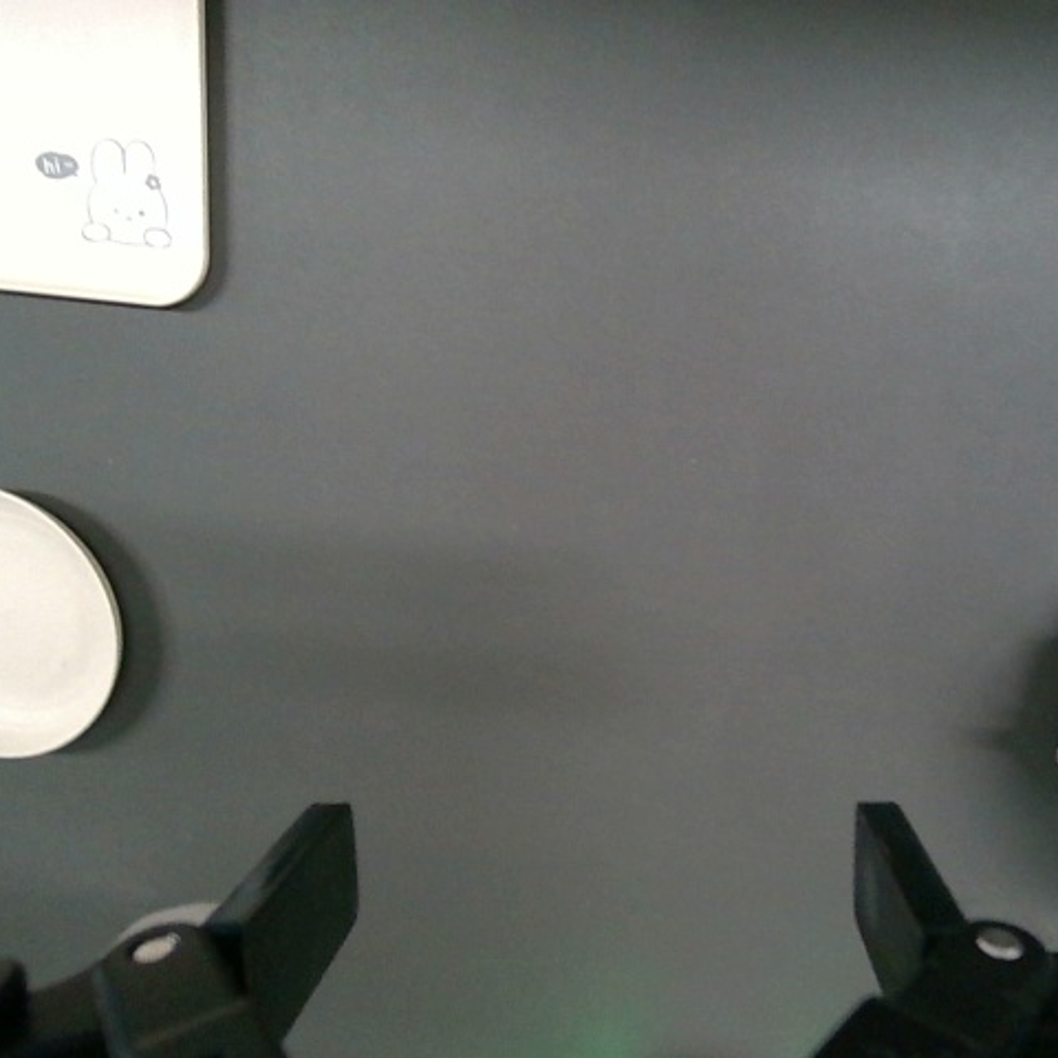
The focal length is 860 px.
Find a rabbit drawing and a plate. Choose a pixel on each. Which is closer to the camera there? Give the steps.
Rabbit drawing: pixel (126, 208), depth ≈ 53.6 cm
Plate: pixel (25, 600), depth ≈ 60.1 cm
Compare the depths: 53.6 < 60.1
Answer: rabbit drawing
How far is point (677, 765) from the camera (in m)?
0.590
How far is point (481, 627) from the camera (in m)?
0.579
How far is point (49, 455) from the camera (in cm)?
58.1
